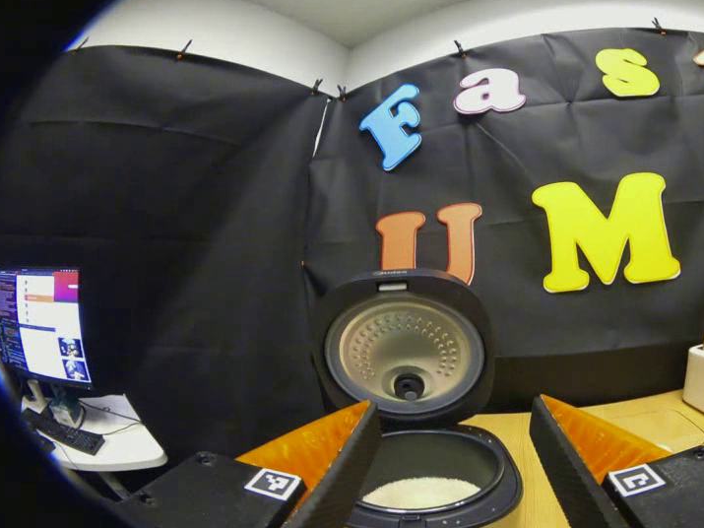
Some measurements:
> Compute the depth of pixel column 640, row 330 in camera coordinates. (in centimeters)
44.5
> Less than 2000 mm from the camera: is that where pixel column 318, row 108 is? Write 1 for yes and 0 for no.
1
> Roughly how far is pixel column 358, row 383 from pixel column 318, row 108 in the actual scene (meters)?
1.228
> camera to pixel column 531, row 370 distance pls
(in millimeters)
603
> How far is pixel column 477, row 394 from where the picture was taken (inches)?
13.2
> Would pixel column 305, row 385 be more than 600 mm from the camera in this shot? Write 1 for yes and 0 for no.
1
